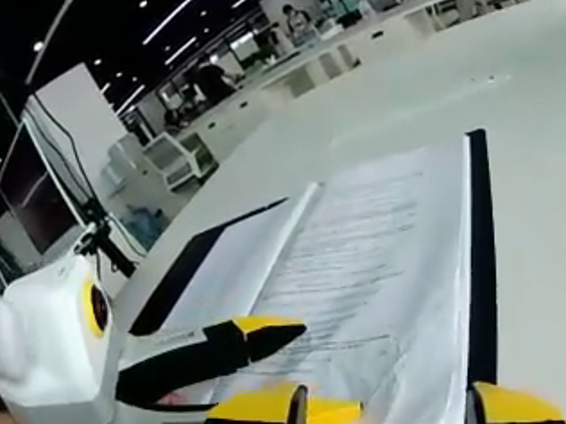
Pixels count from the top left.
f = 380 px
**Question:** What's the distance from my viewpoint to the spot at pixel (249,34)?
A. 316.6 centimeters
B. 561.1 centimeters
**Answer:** B.

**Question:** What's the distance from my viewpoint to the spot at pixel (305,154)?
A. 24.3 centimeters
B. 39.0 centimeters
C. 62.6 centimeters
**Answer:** C.

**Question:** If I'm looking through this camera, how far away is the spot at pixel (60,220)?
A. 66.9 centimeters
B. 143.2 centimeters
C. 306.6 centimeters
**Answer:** A.

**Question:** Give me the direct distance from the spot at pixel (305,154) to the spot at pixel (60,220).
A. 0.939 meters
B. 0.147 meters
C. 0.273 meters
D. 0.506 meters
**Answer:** D.

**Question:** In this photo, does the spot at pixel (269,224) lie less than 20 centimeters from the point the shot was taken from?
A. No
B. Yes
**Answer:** A.

